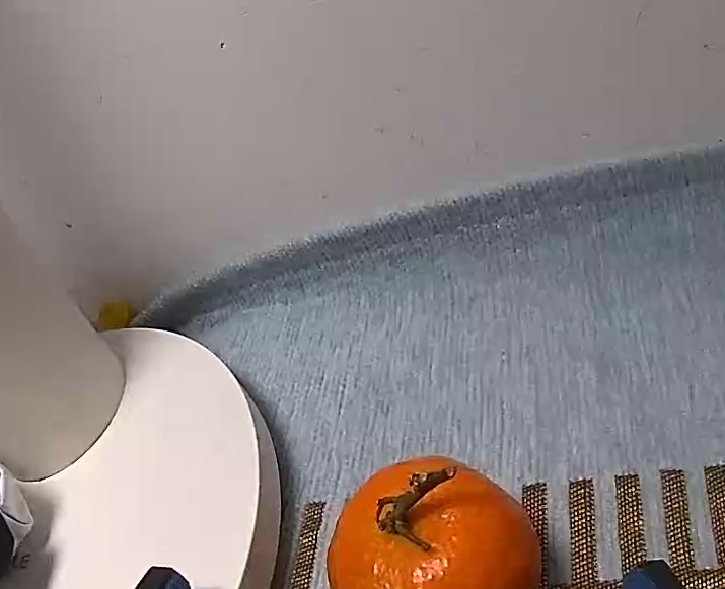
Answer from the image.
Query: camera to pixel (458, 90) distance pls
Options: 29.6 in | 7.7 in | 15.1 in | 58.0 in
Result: 7.7 in
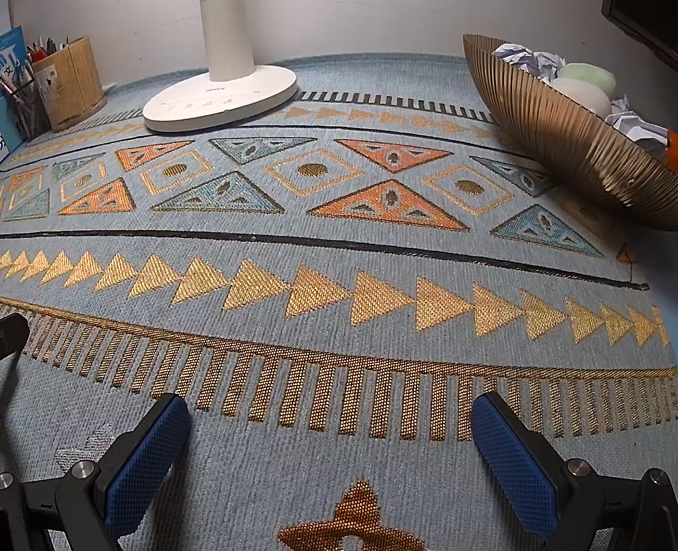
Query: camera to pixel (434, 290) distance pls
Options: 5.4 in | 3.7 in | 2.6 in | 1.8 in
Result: 5.4 in
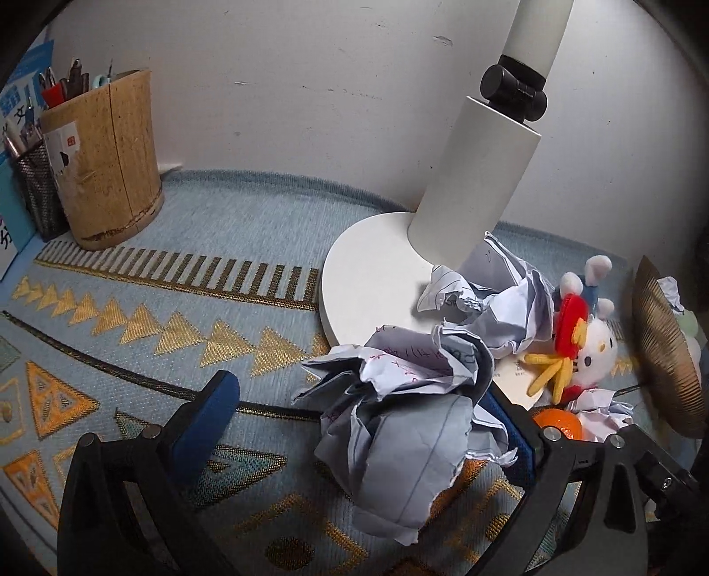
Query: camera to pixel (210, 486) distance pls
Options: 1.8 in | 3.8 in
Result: 3.8 in
